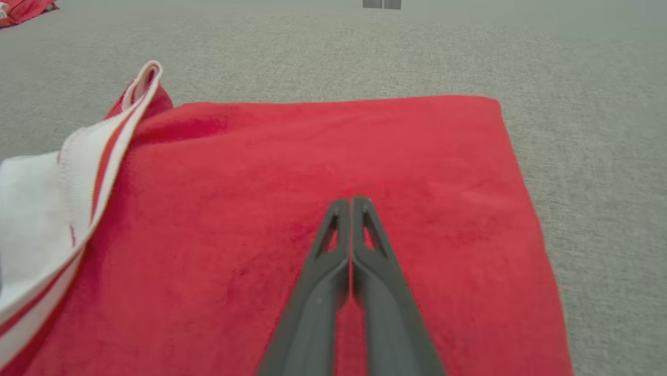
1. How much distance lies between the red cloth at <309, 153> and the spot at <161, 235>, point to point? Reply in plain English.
Around 6.8 cm, point to point.
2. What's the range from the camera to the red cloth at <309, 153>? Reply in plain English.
Depth: 15.2 cm.
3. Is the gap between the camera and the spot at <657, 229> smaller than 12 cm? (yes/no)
no
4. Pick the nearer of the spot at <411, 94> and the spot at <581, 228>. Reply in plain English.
That would be the spot at <581, 228>.
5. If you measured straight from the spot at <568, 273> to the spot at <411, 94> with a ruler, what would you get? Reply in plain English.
Close to 13.8 cm.
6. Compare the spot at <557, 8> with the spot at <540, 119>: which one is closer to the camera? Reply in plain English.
It looks like the spot at <540, 119> is nearer.
